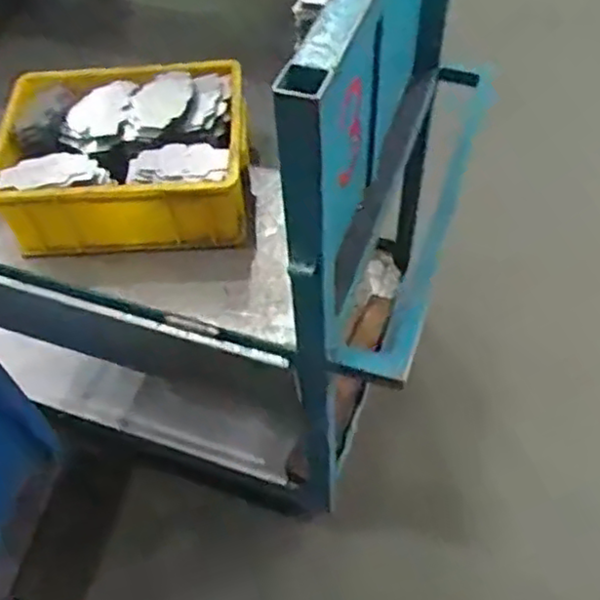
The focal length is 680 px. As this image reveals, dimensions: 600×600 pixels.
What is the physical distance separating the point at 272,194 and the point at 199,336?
0.26 metres

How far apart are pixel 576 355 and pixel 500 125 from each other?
646mm

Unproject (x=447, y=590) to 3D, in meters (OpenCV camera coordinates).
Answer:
(0.357, 0.705, 1.657)

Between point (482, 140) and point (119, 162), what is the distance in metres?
0.76

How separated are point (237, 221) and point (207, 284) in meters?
0.10

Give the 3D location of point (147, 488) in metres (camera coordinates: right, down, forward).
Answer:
(-0.424, 0.525, 1.897)

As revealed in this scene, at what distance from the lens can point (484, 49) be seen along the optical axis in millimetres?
1210

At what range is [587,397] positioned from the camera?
1685 mm

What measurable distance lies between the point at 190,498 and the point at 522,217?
1.14 meters

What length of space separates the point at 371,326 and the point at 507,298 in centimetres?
33.5

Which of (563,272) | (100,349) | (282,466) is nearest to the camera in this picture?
(100,349)

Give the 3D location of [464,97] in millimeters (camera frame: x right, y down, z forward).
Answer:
(313, -385, 1285)

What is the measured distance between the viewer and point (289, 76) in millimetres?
558

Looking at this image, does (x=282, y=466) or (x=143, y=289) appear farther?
(x=282, y=466)

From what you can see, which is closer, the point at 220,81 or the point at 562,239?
the point at 220,81

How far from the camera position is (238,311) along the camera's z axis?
3.022 feet

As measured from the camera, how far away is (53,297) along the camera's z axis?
3.176ft

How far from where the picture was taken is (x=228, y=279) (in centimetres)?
98.5

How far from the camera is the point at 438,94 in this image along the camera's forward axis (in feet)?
4.18

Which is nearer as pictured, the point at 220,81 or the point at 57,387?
the point at 220,81

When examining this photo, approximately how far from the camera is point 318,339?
2.665ft

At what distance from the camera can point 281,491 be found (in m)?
1.42

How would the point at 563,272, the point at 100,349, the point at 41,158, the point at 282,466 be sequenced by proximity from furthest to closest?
the point at 563,272, the point at 282,466, the point at 100,349, the point at 41,158
